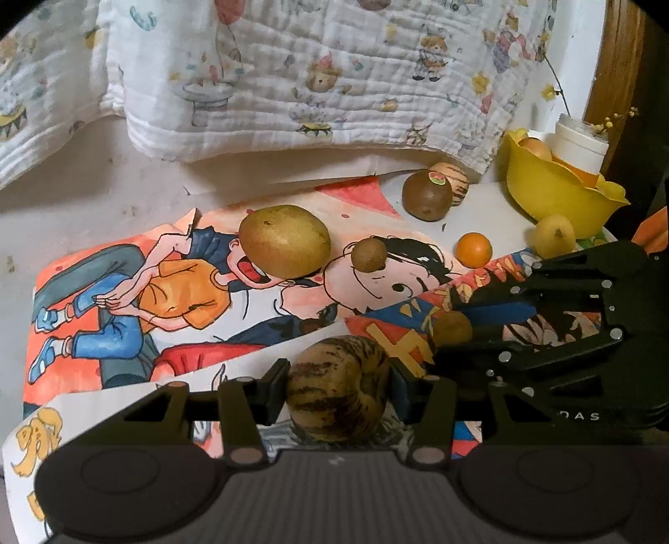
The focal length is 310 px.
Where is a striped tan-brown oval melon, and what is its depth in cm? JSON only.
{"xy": [338, 387], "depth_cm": 12.2}
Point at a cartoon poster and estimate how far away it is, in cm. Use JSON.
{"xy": [176, 293], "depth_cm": 20.8}
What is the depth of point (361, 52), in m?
0.201
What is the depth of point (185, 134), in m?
0.147
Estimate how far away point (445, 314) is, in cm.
19.2
